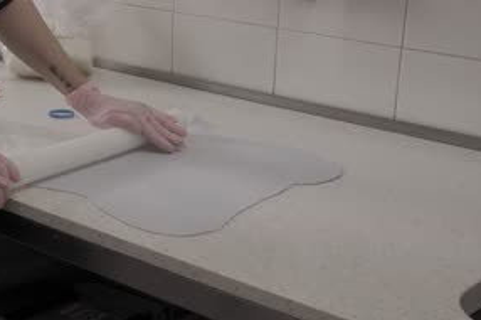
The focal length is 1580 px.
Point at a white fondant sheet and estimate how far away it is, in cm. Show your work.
Location: (192, 182)
Edge pixels: (37, 186), (340, 169)
Size in pixels = sqrt((340 - 37)^2 + (186 - 169)^2) = 303 px
Real size ≈ 55.7 cm
Distance = focal length * real size / size in pixels = 1580 * 55.7 / 303 = 290.4 cm
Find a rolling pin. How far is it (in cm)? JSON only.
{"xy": [46, 162], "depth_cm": 287.7}
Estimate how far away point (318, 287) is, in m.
2.49
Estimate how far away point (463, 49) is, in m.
3.10
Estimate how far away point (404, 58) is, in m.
3.19
